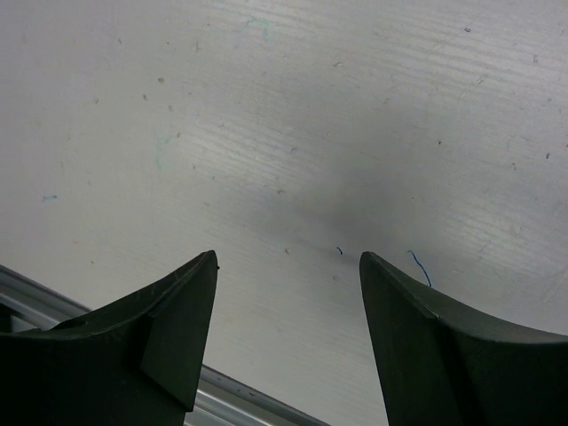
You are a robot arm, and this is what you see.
depth reading for pixel (497,232) ... 170 mm
pixel (29,124) to pixel (519,41) straight line ... 291 mm
distant one of pixel (519,41), pixel (436,313) ... pixel (519,41)
